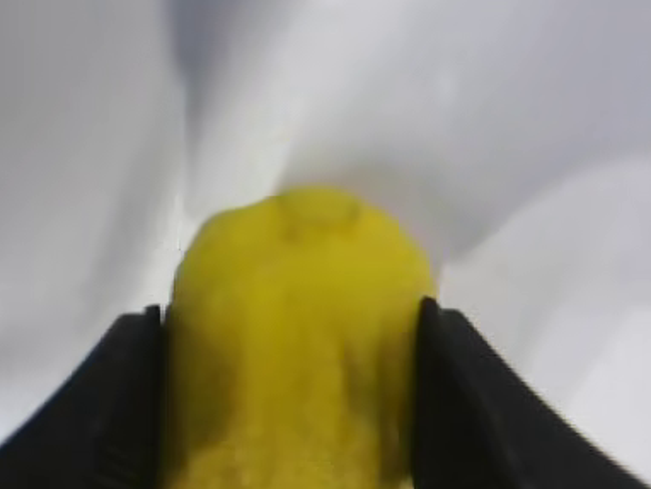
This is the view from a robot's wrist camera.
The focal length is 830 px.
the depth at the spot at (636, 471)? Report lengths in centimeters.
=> 15.2 cm.
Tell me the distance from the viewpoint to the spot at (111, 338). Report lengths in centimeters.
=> 10.6 cm.
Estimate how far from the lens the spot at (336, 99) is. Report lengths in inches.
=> 5.5 in.
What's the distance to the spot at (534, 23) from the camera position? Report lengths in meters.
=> 0.132 m.
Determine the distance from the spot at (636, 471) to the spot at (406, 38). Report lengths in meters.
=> 0.085 m.
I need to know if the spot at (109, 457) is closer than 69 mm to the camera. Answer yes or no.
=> No.
